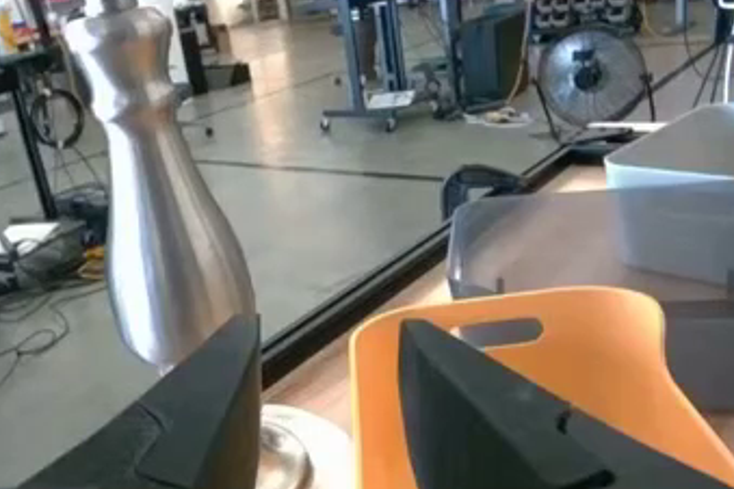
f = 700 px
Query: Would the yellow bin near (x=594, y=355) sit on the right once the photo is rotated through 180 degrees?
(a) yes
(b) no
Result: (b)
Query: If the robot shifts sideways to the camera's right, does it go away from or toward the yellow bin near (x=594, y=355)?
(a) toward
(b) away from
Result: (a)
